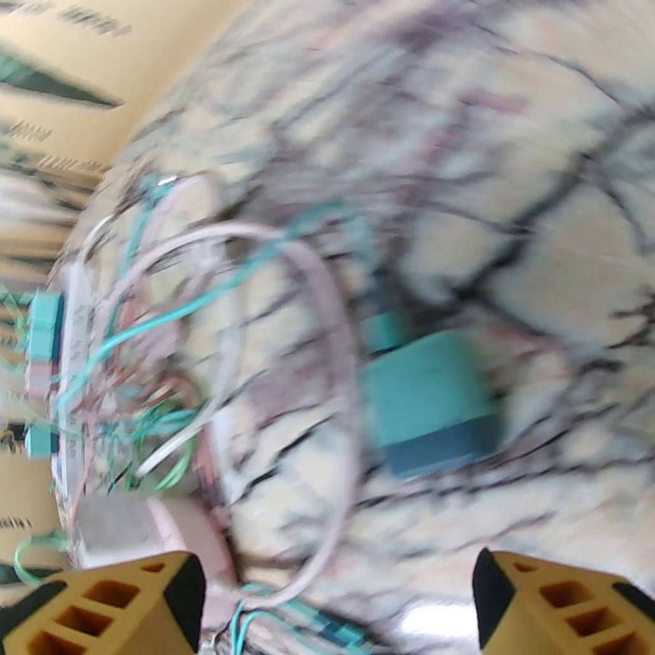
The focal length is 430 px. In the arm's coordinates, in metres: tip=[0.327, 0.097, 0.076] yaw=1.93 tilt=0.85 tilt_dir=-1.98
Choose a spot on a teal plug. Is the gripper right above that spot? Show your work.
Teal plug: pixel (432, 408)
Where the gripper would land: (481, 471)
Error right in the picture ≈ -0.008 m
Error up in the picture ≈ 0.028 m
Picture right, in the arm's axes = (cos(yaw), sin(yaw)) = (cos(1.93), sin(1.93)) = (-0.352, 0.936)
Picture up, in the arm's axes = (-sin(yaw), cos(yaw)) = (-0.936, -0.352)
Move = error right * picture right + error up * picture up = -0.008 * (-0.352, 0.936) + 0.028 * (-0.936, -0.352) = (-0.023, -0.017) m
Goal = tip + move = (0.327, 0.097) + (-0.023, -0.017) = (0.304, 0.080) m
Length of the move = sqrt((-0.023)^2 + (-0.017)^2) = 0.029 m
Lined up (within 0.02 m)? 0.029 >= 0.02, so no
